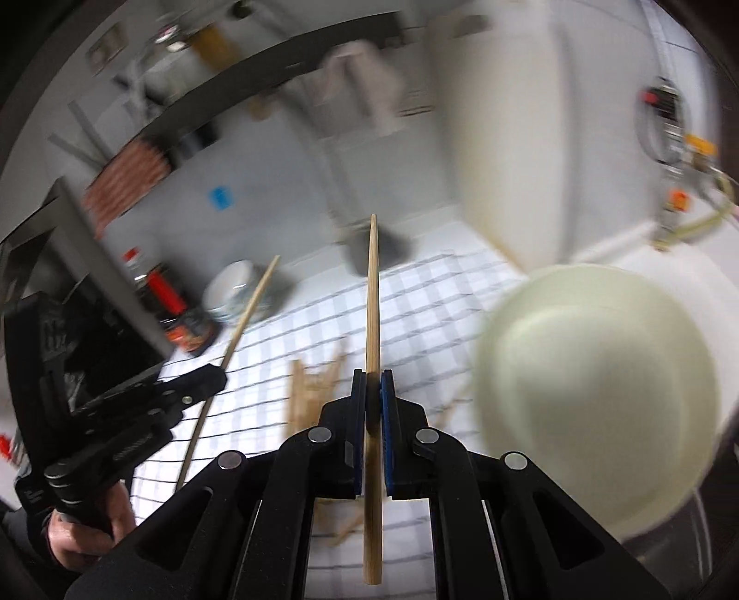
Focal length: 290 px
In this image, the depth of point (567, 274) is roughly 27.4 cm.
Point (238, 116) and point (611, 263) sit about 65.4 cm from each other.
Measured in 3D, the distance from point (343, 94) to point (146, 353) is 68.2 cm.
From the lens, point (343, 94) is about 32.7 cm away.
